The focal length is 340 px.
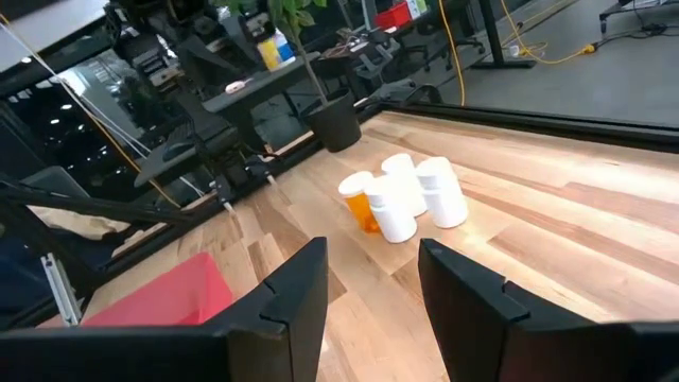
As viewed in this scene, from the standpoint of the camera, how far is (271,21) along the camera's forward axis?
0.465 metres

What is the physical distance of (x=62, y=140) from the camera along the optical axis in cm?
304.2

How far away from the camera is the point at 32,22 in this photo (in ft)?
9.025

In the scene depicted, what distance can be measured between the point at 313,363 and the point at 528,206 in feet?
1.098

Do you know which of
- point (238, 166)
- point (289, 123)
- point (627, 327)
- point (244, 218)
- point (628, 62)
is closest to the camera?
point (627, 327)

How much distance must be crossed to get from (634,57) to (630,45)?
251mm

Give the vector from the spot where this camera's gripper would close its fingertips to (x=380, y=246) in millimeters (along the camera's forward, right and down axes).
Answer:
(296, 31, 48)

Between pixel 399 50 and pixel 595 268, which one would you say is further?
pixel 399 50

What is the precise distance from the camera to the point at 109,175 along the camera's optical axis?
327.4 centimetres

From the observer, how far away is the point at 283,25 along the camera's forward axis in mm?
608

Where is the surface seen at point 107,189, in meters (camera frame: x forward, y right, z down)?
(3.291, -2.305, -0.010)

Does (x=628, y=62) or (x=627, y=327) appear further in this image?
(x=628, y=62)

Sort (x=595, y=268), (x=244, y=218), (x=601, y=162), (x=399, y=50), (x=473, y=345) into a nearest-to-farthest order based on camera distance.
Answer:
(x=473, y=345) < (x=595, y=268) < (x=601, y=162) < (x=244, y=218) < (x=399, y=50)

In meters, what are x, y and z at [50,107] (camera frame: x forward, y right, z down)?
(2.976, -2.593, -0.728)

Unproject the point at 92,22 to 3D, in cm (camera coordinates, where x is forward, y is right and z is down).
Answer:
(291.6, -217.5, -144.6)

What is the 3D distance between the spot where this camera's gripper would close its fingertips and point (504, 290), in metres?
0.046

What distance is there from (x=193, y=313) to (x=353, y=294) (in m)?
0.243

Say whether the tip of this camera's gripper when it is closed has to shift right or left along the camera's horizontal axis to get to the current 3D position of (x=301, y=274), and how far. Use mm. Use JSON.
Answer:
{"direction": "left", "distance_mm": 21}

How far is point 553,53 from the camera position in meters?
2.890

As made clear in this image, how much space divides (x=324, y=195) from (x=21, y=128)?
345.7 cm

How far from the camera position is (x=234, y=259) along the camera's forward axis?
0.541 metres

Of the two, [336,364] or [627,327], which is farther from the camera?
[336,364]

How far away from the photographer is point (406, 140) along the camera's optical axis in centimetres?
62.3

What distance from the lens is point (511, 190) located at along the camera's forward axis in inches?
15.14

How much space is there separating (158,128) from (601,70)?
3.731 meters

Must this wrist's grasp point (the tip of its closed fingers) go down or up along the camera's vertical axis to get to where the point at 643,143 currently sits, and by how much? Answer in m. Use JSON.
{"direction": "up", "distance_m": 0.066}

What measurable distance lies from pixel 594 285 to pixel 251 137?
1180mm
